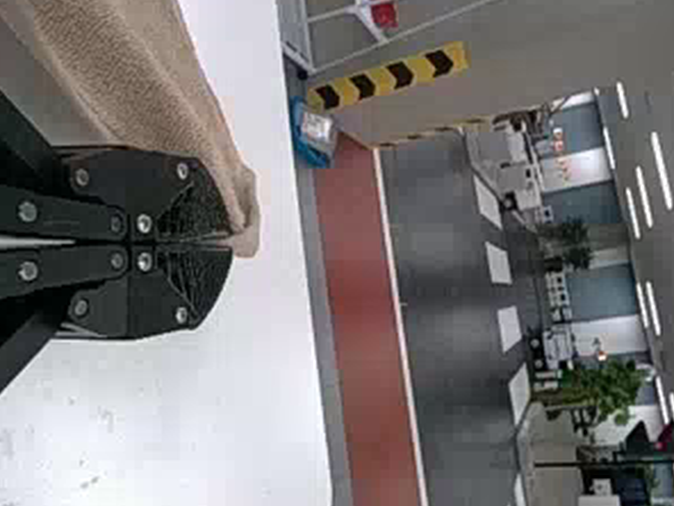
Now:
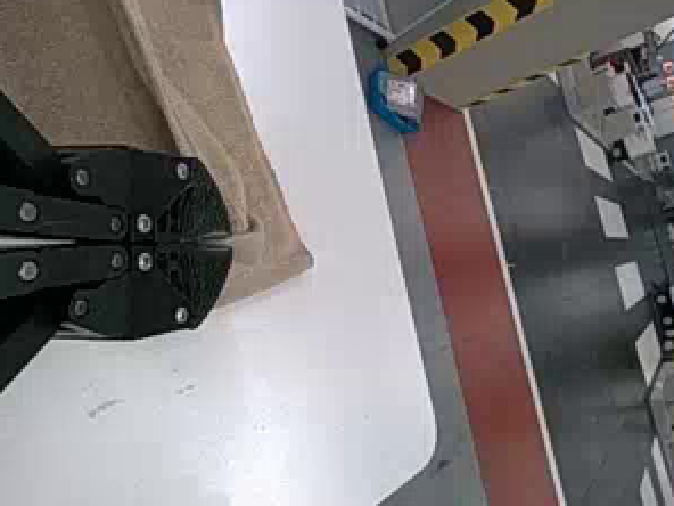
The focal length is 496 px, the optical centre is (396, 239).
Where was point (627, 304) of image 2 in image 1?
[505, 345]
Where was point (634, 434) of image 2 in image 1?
[500, 470]
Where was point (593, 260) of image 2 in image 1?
[478, 302]
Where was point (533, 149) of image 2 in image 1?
[435, 192]
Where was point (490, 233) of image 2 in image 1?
[387, 271]
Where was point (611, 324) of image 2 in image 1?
[489, 364]
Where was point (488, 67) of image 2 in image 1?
[402, 113]
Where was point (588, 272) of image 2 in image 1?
[473, 313]
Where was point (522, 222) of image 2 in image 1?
[419, 261]
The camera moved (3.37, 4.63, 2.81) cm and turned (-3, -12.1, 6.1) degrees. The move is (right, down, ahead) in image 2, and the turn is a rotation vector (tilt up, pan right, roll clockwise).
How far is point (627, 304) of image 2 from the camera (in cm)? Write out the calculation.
In image 1: (505, 345)
Lens distortion: small
Corrected for the turn = (505, 345) rotated by (3, 12.1, -6.1) degrees = (630, 306)
Parallax in x = 630 - 627 = 3 px, too small to triangulate
Estimated depth ≈ 614.9 cm
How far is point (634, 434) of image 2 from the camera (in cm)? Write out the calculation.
In image 1: (500, 470)
Lens distortion: small
Corrected for the turn = (500, 470) rotated by (3, 12.1, -6.1) degrees = (637, 436)
Parallax in x = 637 - 634 = 3 px, too small to triangulate
Estimated depth ≈ 473.2 cm
